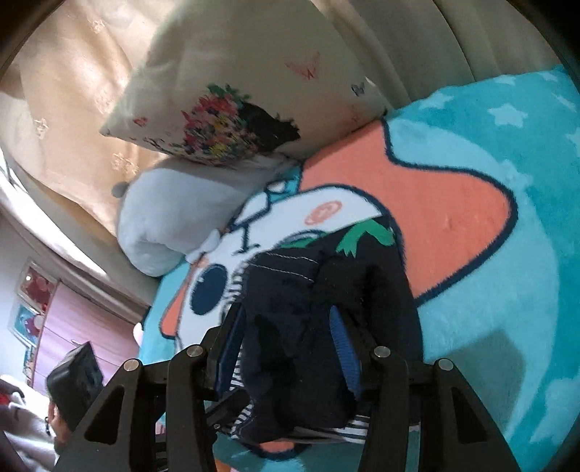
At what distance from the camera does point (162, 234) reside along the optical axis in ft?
1.172

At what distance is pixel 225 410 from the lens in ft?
0.403

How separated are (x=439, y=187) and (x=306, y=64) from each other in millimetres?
184

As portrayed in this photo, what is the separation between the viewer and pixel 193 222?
348 mm

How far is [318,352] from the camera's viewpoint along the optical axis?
0.104 meters

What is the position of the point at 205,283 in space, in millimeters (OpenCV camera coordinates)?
(-125, 52, 327)

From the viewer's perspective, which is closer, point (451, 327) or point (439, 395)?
point (439, 395)

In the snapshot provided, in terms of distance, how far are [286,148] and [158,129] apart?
0.189 metres

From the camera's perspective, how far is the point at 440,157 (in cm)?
15.8

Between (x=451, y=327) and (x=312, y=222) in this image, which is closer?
(x=451, y=327)

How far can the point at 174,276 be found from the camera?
0.445 m

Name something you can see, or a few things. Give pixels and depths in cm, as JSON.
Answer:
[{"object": "cream pillow", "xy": [232, 73], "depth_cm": 17.7}]

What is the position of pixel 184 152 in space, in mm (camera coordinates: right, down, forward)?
(-157, -149, 293)

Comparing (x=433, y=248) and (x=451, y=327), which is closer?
(x=451, y=327)

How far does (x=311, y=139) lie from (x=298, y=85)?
9.1 centimetres

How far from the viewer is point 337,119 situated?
251 millimetres

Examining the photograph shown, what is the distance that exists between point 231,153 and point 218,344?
11.16 inches

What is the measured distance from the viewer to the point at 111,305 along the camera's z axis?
110.1 centimetres
